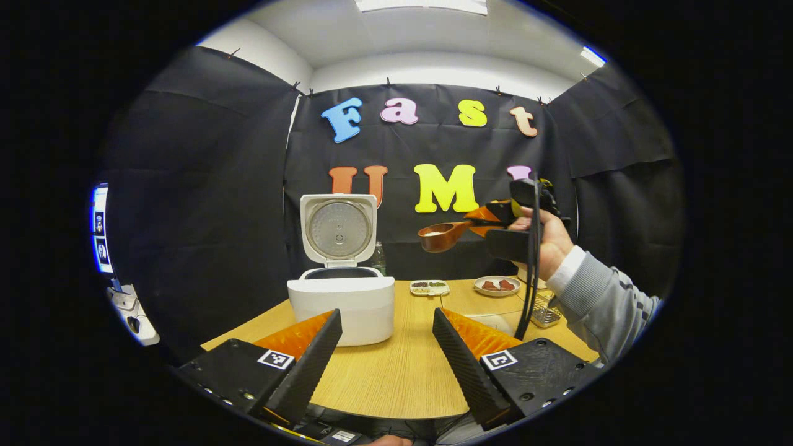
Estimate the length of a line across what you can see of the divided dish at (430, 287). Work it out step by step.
Real size: about 15.5 cm
Edges: (409, 288), (449, 288)
Size in pixels = 449 - 409 = 40 px
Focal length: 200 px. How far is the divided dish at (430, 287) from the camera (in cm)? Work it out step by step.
Distance = focal length * real size / size in pixels = 200 * 15.5 / 40 = 77.5 cm
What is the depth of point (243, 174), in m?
0.713
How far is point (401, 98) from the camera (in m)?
0.967
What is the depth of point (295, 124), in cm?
97.5
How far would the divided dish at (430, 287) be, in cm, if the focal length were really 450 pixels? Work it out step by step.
Distance = focal length * real size / size in pixels = 450 * 15.5 / 40 = 174.4 cm
